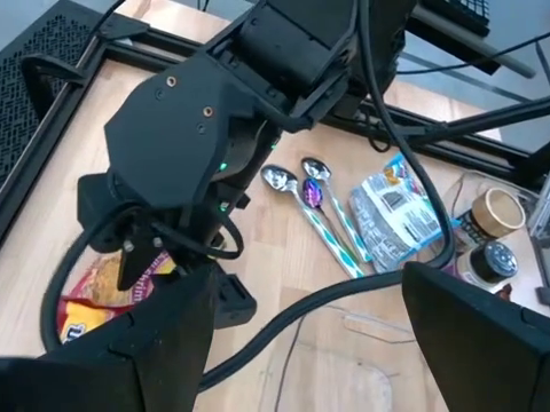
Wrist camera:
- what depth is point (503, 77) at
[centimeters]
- 260.5 centimeters
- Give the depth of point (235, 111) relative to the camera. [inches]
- 7.7 inches
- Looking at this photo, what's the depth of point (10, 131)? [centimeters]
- 72.5 centimeters
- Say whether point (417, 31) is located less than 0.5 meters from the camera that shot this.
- no
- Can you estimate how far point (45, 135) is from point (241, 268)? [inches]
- 10.9 inches
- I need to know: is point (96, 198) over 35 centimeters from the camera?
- no
